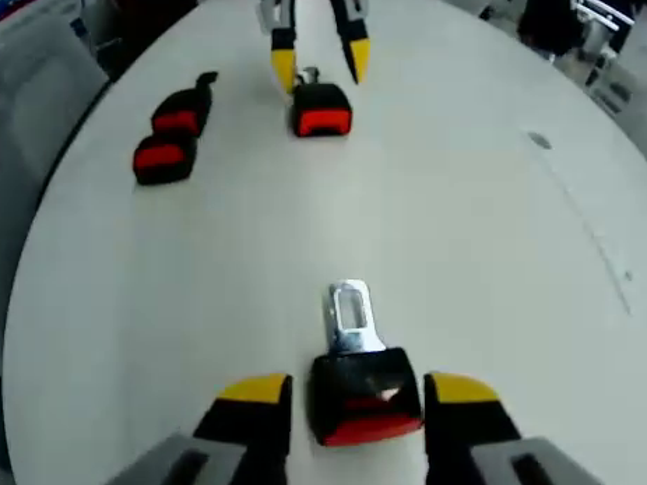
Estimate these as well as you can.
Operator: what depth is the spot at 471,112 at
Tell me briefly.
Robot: The spot at 471,112 has a depth from the camera of 312 mm.
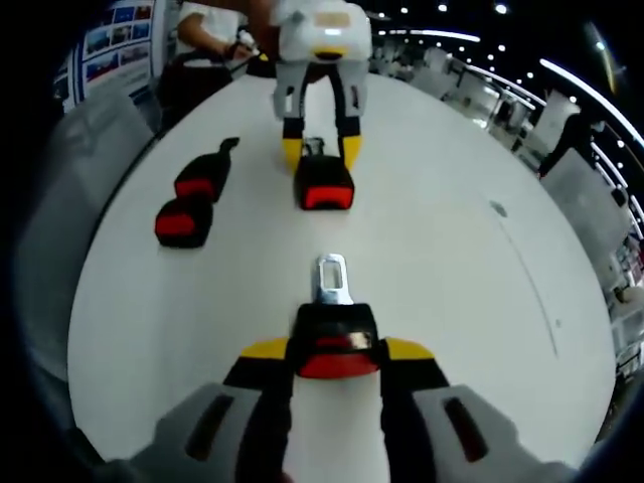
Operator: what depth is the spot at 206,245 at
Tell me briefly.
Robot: The spot at 206,245 has a depth from the camera of 167 mm.
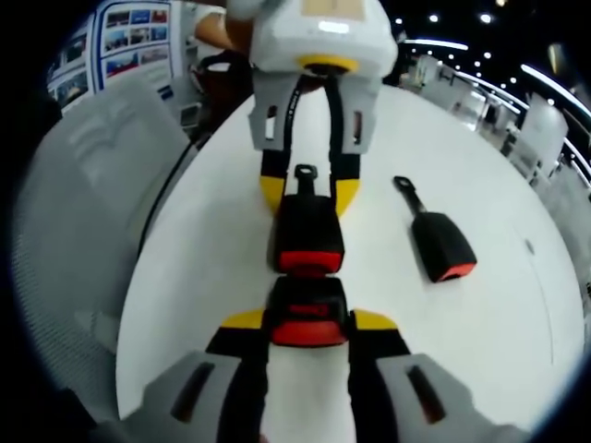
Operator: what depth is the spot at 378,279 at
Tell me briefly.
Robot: The spot at 378,279 has a depth from the camera of 148 mm.
